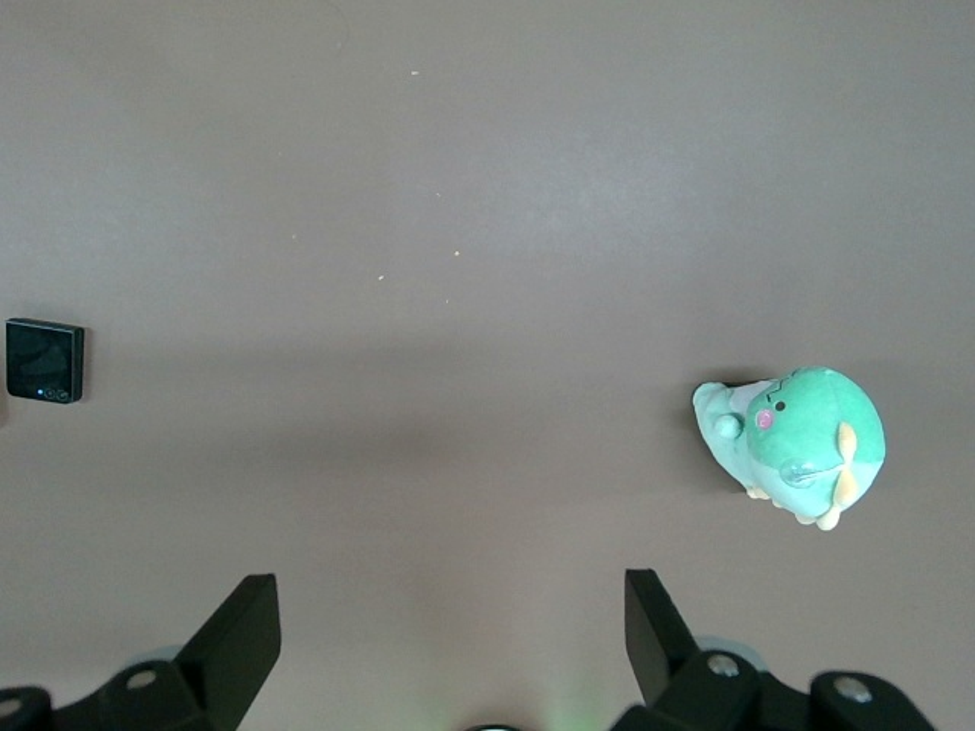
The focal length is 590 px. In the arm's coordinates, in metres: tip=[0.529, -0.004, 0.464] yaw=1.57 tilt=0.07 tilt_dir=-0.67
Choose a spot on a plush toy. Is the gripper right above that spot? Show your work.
Plush toy: pixel (797, 437)
Going straight down, the gripper lands at: (494, 351)
Offset right in the image ~ 0.243 m
Offset up in the image ~ -0.048 m
Image right, in the arm's axes = (cos(yaw), sin(yaw)) = (cos(1.57), sin(1.57)) = (0.001, 1.000)
Image up, in the arm's axes = (-sin(yaw), cos(yaw)) = (-1.000, 0.001)
Move = offset right * image right + offset up * image up = 0.243 * (0.001, 1.000) + (-0.048) * (-1.000, 0.001) = (0.048, 0.243) m
New position = tip + move = (0.529, -0.004) + (0.048, 0.243) = (0.577, 0.239) m
Distance to move = sqrt(0.048**2 + 0.243**2) = 0.248 m
Lined up (within 0.02 m)? 0.248 >= 0.02, so no
